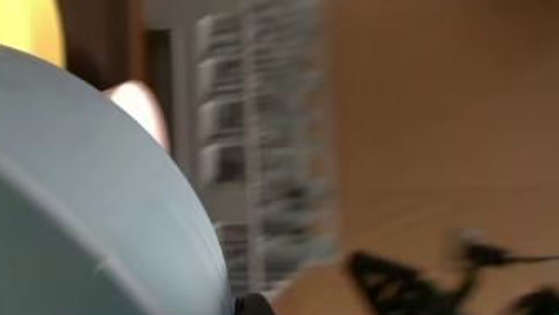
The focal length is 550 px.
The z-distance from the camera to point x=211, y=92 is 0.494m.
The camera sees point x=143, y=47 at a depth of 0.499m.
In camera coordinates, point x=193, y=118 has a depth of 0.492m.
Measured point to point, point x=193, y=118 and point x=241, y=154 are 0.057m apart.
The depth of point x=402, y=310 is 0.503m.
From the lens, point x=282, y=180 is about 0.844m away.
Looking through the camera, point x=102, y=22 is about 0.427m away.
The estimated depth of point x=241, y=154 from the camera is 0.483m.
